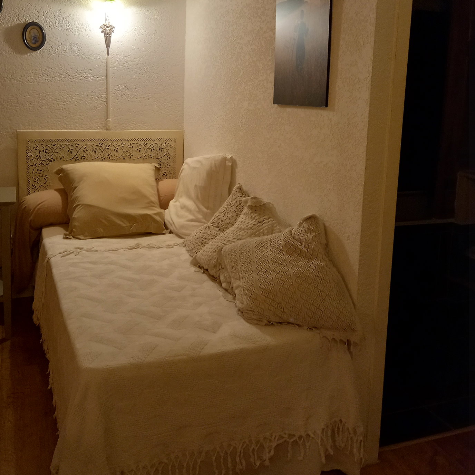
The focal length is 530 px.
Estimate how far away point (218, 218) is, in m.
2.351
